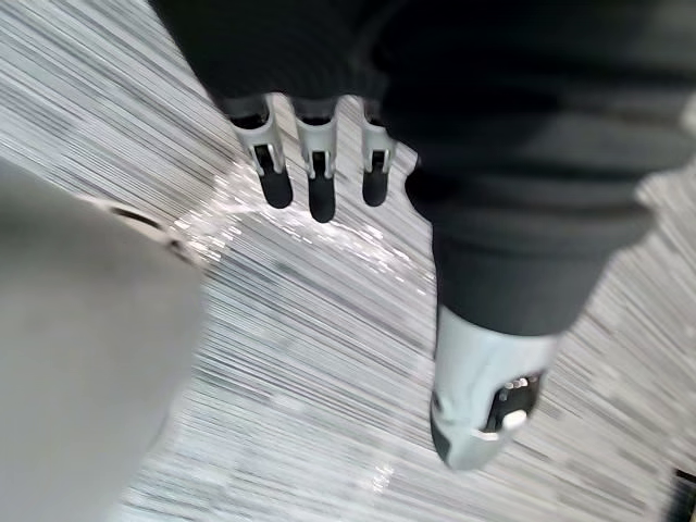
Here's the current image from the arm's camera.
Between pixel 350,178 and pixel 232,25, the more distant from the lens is pixel 350,178.
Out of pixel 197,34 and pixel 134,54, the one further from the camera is pixel 134,54.
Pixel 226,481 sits 544 mm from the camera.
